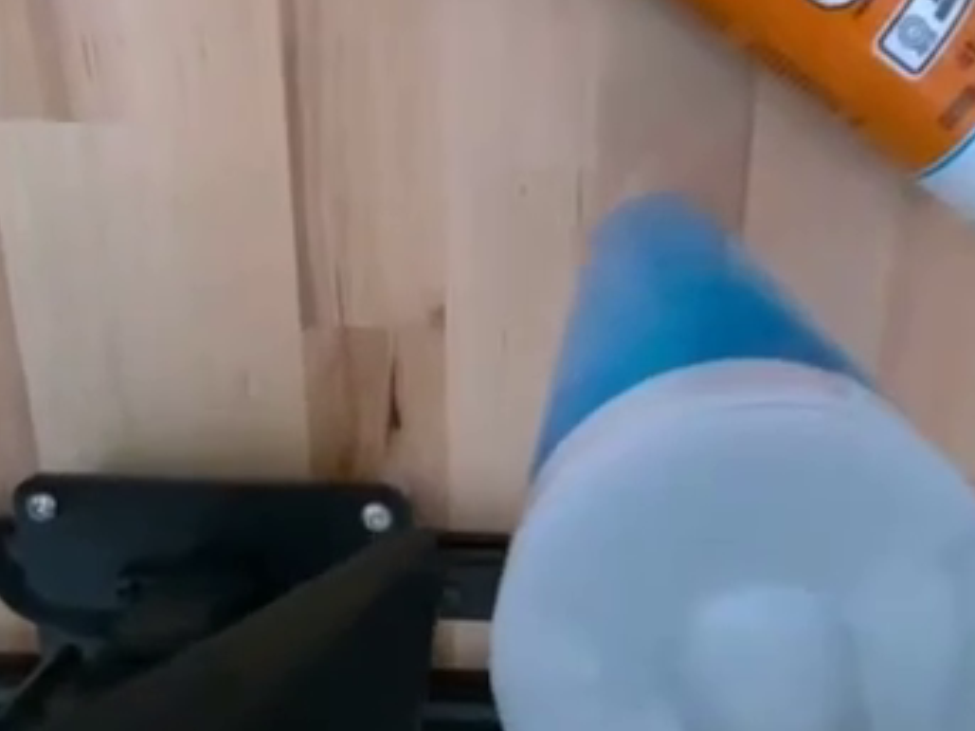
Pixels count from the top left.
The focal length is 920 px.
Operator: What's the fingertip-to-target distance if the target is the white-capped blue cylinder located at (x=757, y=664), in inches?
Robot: 1.2 in
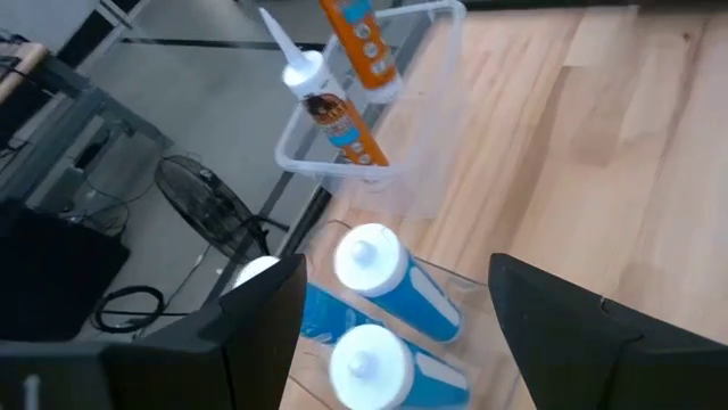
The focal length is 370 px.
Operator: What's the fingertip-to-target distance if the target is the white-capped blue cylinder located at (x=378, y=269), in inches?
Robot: 5.0 in
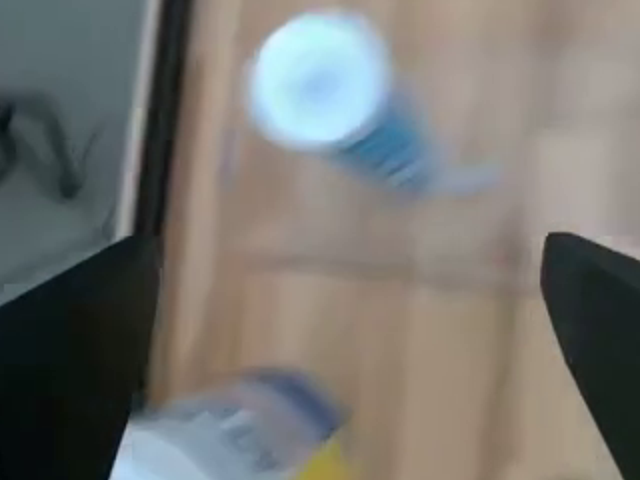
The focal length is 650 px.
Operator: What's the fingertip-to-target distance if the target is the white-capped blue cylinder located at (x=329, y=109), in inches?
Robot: 4.7 in
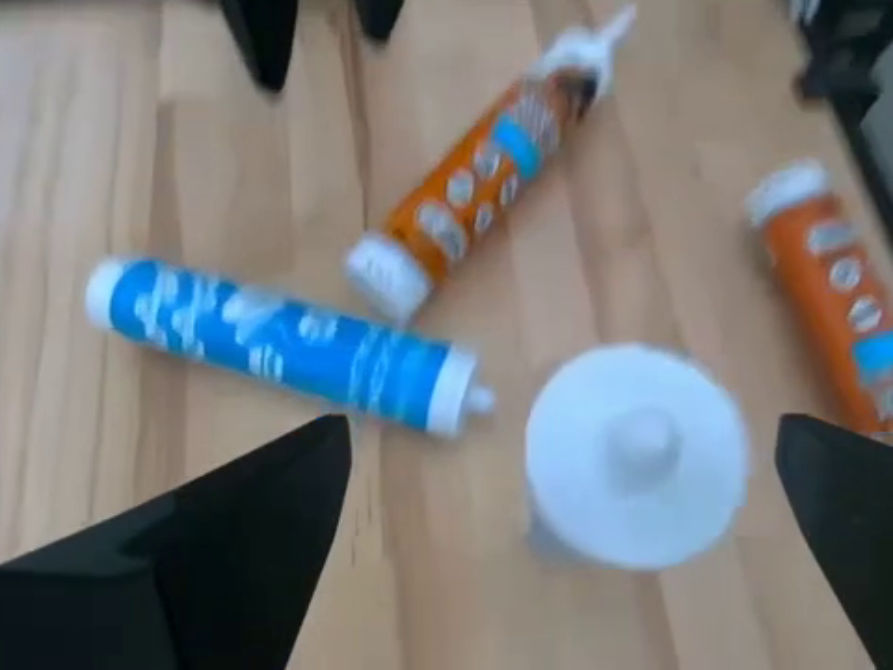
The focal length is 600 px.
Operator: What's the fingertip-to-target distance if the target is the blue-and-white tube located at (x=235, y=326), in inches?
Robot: 10.3 in
